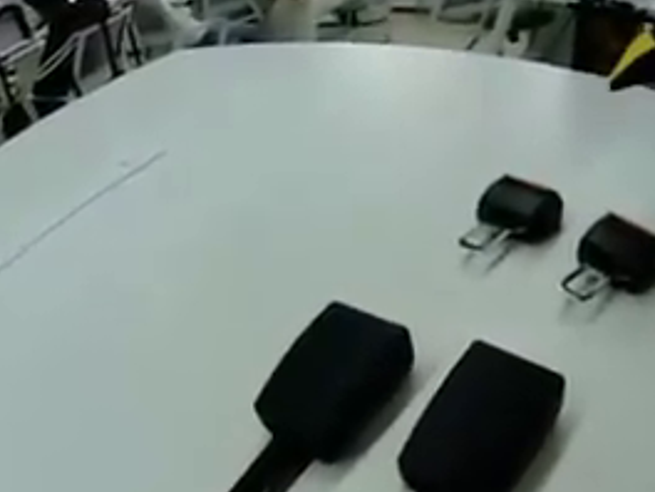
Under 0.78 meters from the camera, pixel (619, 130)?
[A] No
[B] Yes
B
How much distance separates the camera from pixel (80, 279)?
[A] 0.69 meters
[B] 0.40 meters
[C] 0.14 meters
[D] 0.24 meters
B
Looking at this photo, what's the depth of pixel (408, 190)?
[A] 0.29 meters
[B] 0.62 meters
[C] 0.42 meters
C
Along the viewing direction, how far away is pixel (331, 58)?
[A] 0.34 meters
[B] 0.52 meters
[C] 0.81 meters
C
